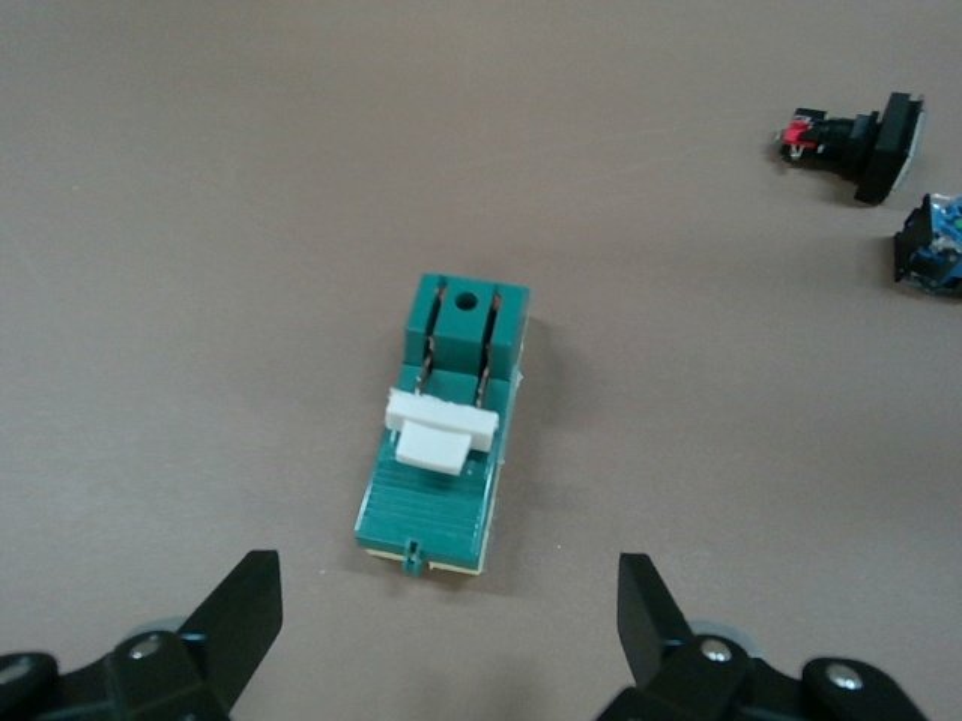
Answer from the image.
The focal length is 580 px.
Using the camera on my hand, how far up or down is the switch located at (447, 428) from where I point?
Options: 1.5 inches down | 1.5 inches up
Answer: 1.5 inches up
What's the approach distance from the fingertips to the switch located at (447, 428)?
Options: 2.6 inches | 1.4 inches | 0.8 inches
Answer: 1.4 inches
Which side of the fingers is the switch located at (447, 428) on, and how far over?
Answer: 0.1 inches left.
